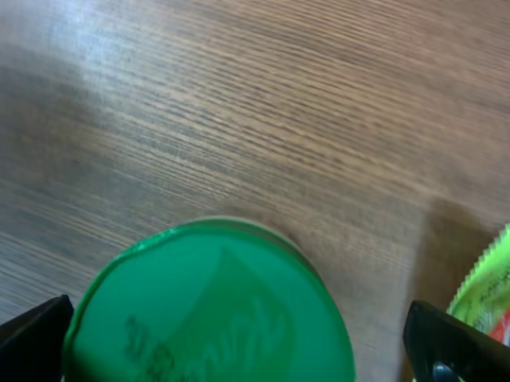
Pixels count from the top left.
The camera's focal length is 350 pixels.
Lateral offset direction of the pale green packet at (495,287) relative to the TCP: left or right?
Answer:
right
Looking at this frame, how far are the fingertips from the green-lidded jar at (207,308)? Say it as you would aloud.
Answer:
two centimetres
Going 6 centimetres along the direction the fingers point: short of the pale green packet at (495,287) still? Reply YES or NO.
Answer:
NO
